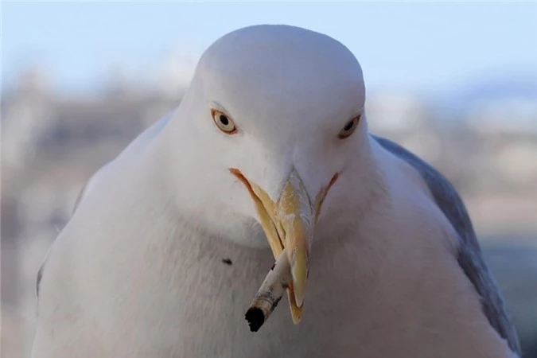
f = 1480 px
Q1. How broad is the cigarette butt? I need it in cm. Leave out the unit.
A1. 0.8

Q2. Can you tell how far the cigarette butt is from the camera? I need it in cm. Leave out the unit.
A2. 48.7

